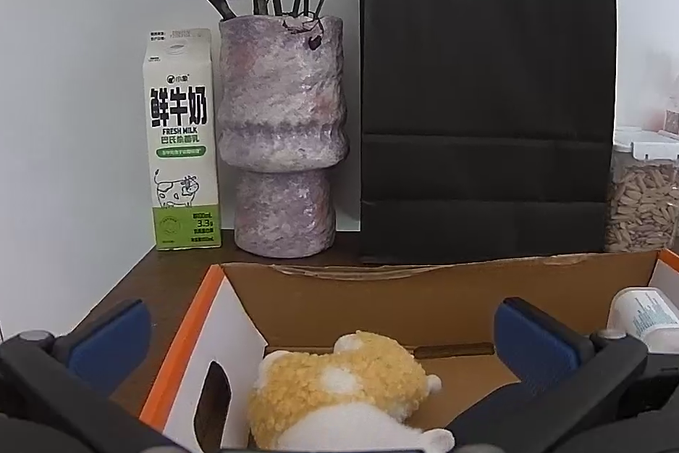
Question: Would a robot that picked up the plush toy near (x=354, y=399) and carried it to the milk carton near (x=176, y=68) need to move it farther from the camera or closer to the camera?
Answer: Farther.

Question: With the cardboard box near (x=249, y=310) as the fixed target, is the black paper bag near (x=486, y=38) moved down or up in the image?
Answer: Down.

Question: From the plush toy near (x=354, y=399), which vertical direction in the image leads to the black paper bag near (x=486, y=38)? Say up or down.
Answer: Up.

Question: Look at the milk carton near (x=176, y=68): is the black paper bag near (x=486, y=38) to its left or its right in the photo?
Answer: Right.

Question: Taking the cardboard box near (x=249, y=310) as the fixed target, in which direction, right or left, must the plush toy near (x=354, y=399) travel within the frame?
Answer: Left.

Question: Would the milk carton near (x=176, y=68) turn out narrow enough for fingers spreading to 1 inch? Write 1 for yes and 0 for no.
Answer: 0

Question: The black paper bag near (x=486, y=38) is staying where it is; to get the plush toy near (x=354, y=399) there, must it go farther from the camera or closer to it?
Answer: Farther.

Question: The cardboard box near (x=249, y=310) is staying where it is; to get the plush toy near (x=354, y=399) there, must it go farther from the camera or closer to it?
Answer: Farther.

